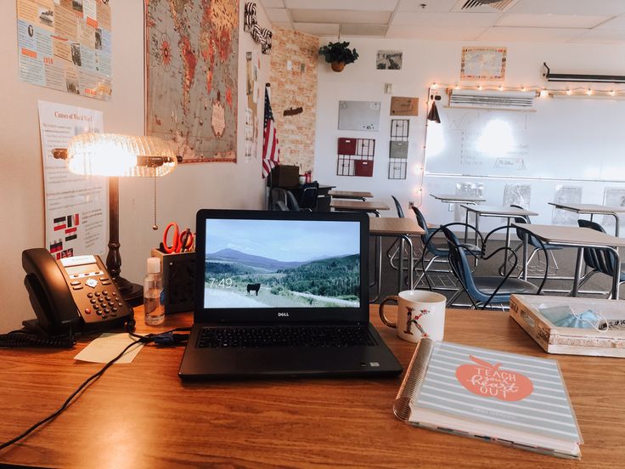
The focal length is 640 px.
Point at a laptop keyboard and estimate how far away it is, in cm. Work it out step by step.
Location: (284, 337)
Endpoints: (199, 337), (371, 337)
Size in pixels = 371 - 199 = 172 px
Physical size ~ 30.5 cm
Depth = focal length * physical size / size in pixels = 640 * 30.5 / 172 = 113.5 cm
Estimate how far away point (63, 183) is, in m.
1.471
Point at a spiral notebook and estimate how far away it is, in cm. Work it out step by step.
Location: (490, 398)
Endpoints: (405, 375), (577, 421)
Size in pixels = sqrt((577 - 405)**2 + (421 - 375)**2) = 178 px
Physical size ~ 25.8 cm
Depth = focal length * physical size / size in pixels = 640 * 25.8 / 178 = 92.8 cm
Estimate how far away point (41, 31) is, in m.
1.384
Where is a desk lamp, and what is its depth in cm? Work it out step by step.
Location: (115, 166)
Endpoints: (114, 133), (132, 305)
Size in pixels = sqrt((132 - 114)**2 + (305 - 133)**2) = 173 px
Physical size ~ 34.5 cm
Depth = focal length * physical size / size in pixels = 640 * 34.5 / 173 = 127.6 cm
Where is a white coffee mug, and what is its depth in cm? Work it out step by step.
Location: (417, 314)
Endpoints: (380, 308), (444, 319)
Size in pixels = sqrt((444 - 380)**2 + (319 - 308)**2) = 65 px
Physical size ~ 12.0 cm
Depth = focal length * physical size / size in pixels = 640 * 12.0 / 65 = 118.2 cm
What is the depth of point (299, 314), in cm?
119.5
